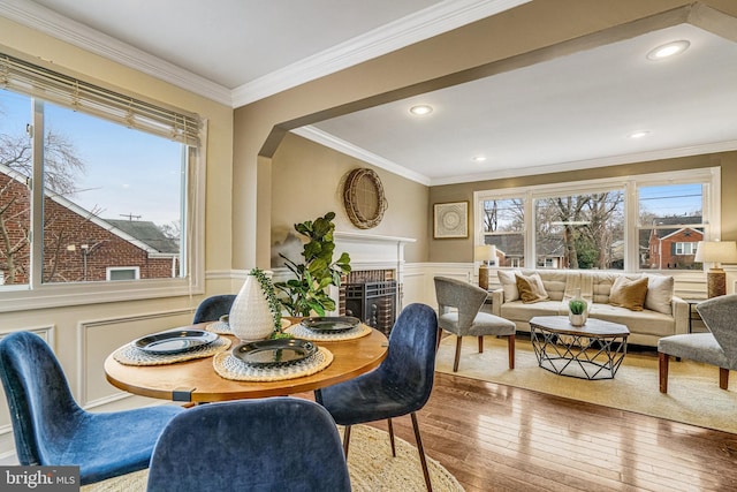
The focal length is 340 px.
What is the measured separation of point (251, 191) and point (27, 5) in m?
1.55

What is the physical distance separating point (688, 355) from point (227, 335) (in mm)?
3317

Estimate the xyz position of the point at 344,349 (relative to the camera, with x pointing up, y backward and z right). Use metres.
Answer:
(-0.44, -1.45, -0.10)

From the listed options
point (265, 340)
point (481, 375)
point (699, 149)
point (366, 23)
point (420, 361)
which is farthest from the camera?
point (699, 149)

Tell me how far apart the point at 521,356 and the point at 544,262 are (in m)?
1.98

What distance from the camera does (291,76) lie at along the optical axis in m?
2.50

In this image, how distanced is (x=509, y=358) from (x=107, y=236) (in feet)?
11.6

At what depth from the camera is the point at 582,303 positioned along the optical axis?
10.4ft

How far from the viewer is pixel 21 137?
1.90 m

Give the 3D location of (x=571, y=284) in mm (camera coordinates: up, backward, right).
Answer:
(-522, -4688, 2793)

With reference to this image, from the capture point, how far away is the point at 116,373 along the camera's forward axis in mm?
1128

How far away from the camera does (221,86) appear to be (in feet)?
9.06

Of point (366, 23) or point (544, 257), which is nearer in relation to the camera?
point (366, 23)

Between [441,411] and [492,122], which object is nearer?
[441,411]

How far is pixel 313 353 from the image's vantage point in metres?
1.28

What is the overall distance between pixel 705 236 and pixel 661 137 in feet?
4.65

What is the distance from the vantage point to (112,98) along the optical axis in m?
2.20

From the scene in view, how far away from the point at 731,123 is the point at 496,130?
90.3 inches

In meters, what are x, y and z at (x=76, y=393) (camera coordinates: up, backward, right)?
(-0.89, -2.05, -1.76)

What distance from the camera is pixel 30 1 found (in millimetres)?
1815

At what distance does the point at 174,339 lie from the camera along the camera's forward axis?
1.51 meters

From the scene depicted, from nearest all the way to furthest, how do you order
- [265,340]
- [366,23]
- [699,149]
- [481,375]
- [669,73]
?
[265,340]
[366,23]
[669,73]
[481,375]
[699,149]
